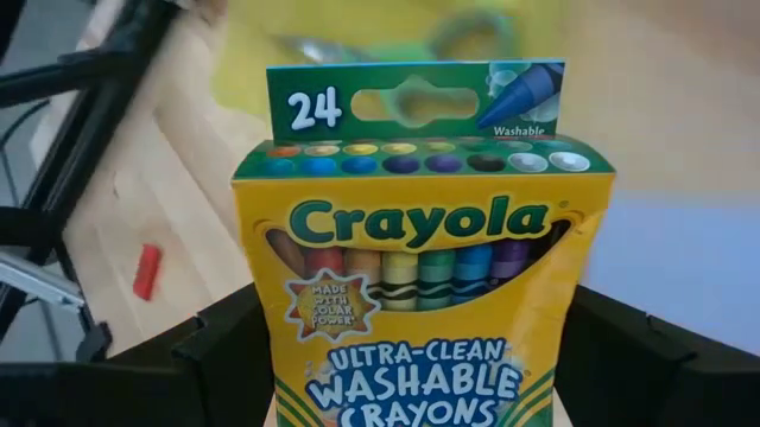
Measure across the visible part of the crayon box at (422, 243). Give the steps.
True span ≈ 6.4 cm
Edges: (242, 243), (590, 243)
Span in pixels = 590 - 242 = 348 px
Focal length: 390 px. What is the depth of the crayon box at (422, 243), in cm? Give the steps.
Distance = focal length · true span / span in pixels = 390 · 6.4 / 348 = 7.2 cm
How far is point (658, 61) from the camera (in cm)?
17.2
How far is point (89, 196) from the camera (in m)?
0.427
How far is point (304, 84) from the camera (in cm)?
8.2
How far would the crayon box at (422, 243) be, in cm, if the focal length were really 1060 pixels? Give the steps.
Distance = focal length · true span / span in pixels = 1060 · 6.4 / 348 = 19.5 cm
